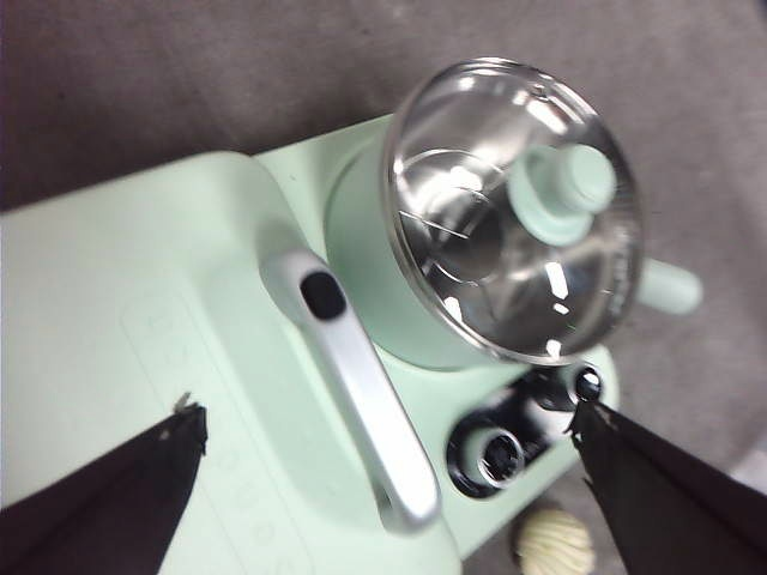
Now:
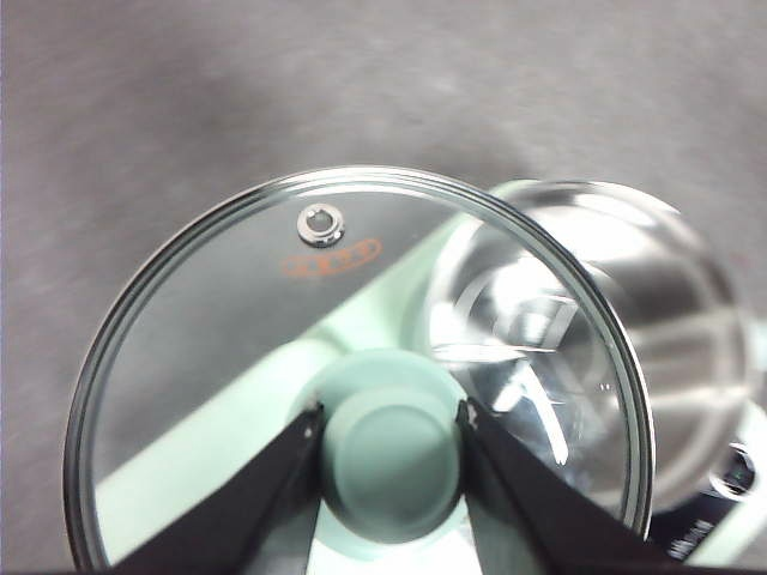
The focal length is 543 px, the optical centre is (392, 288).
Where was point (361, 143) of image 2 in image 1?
[312, 29]
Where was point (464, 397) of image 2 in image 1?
moved
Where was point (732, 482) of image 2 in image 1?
[583, 392]
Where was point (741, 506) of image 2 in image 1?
hidden
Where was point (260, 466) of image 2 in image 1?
on the gripper
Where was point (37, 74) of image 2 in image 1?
out of view
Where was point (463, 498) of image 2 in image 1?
moved
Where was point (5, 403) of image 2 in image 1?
out of view
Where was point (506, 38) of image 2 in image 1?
out of view
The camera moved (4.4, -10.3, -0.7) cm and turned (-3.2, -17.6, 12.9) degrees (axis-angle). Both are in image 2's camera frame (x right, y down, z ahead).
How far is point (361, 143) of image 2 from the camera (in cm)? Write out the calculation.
In image 1: (312, 29)
Lens distortion: small
With the camera's turn undone = (312, 29) rotated by (3.2, 17.6, -12.9) degrees = (418, 1)
Disparity in y = 1 − 143 = -142 px
Pixels from centre = 1 − 288 = -287 px
Depth = (focal length × move down − pixels from centre × move ahead) / disparity = (543 × (-10.3) − (-287) × (-0.7)) / (-142) = (-5592.9 − 200.9) / (-142) = -5793.8 / (-142) = 40.8 cm
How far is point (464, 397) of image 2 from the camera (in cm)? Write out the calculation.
In image 1: it moved, so can't triangulate
Depth by eye ≈ 12.0 cm
